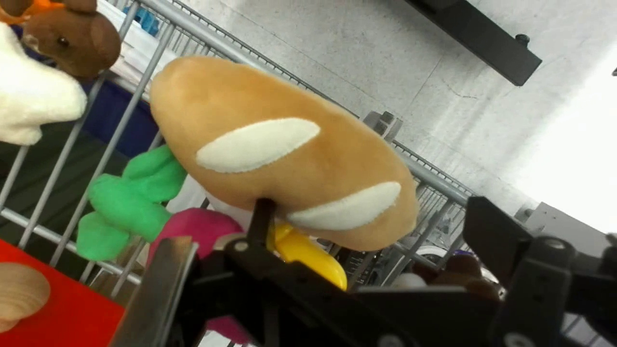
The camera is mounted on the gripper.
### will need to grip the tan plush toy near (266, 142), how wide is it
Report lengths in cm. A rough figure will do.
5 cm

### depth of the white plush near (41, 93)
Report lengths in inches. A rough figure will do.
7 in

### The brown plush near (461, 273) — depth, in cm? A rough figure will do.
19 cm

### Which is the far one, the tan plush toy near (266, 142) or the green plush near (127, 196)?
the green plush

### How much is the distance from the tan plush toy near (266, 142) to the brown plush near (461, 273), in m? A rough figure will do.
0.13 m

